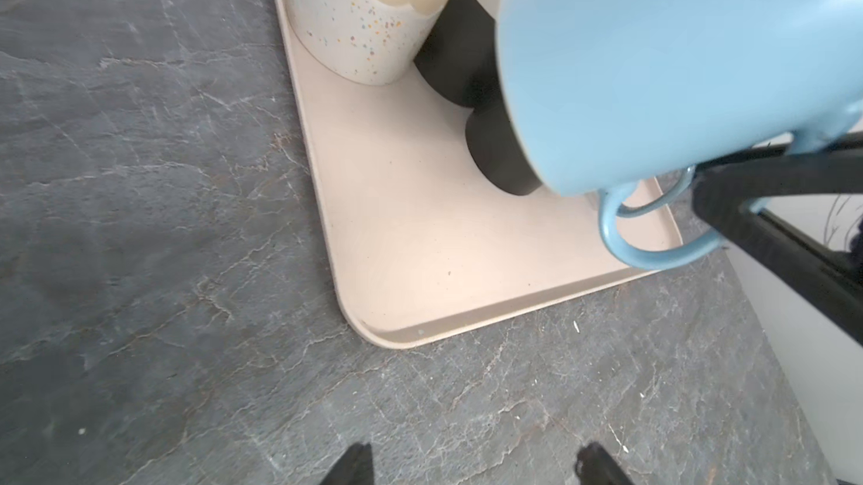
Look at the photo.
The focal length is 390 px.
Prompt: Which object is more distant from the gripper's fingertips, the beige tray located at (452, 255) or the deeper blue mug located at (713, 31)?
Response: beige tray

Prompt: Moving the beige tray located at (452, 255) horizontally to reach the handle located at (829, 125): right or left?
Response: right

Prompt: To get to the handle located at (829, 125), which way along the depth axis does the beige tray located at (452, 255) move, closer to the camera or farther from it?
Response: closer

Prompt: Relative to where the beige tray located at (452, 255) is in the frame, is the handle located at (829, 125) up or down?
Response: up

